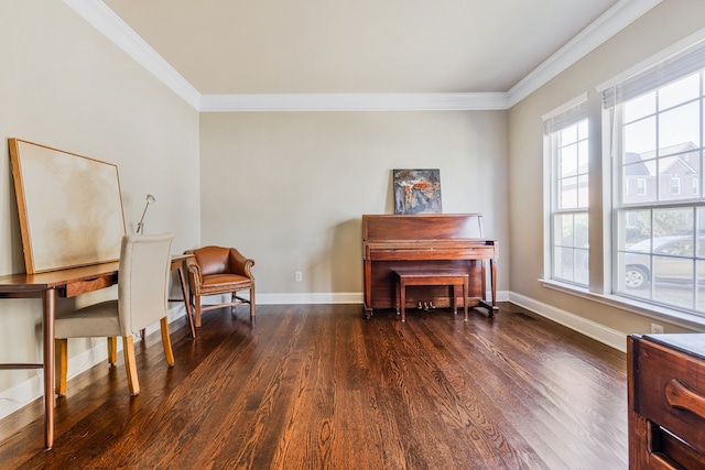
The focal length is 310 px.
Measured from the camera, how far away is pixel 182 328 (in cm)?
309

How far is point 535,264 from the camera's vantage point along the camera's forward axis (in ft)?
11.3

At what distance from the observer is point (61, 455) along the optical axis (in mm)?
1354

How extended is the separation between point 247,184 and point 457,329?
116 inches

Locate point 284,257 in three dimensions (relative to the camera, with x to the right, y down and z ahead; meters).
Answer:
(-0.86, 0.28, 3.91)

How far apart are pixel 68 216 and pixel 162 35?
172 centimetres

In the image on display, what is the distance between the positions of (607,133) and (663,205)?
0.76 meters

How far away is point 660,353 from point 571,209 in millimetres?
2789

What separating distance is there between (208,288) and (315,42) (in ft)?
8.25

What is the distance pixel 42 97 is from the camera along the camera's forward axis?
1887 millimetres

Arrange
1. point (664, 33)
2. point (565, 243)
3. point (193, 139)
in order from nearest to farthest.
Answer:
point (664, 33) → point (565, 243) → point (193, 139)

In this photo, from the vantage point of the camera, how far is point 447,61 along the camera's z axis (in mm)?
3076

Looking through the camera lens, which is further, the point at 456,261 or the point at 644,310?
the point at 456,261

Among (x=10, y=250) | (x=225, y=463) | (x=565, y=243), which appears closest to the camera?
(x=225, y=463)

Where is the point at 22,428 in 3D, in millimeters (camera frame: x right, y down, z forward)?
(-1654, 972, 1545)

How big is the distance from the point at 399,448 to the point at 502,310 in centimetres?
266

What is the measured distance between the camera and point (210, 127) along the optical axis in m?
3.87

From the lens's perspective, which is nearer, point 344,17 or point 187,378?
point 187,378

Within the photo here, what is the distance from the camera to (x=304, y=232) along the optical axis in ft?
12.8

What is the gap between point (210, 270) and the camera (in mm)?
3510

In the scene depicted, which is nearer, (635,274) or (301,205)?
(635,274)

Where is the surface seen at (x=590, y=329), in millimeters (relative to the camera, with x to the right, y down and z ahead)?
(2076, 825, 2684)

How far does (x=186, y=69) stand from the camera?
10.5ft
